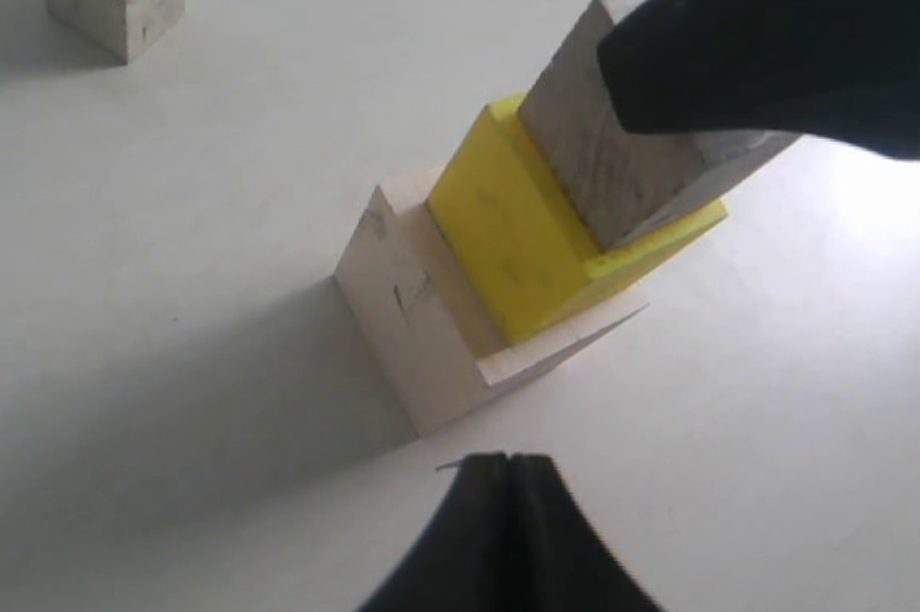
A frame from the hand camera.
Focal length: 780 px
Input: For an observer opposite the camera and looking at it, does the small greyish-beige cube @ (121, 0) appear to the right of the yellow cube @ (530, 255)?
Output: yes
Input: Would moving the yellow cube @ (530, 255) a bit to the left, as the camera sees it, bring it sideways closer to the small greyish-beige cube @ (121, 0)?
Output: yes
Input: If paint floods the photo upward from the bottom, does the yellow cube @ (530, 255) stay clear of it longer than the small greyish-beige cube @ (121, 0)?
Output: no
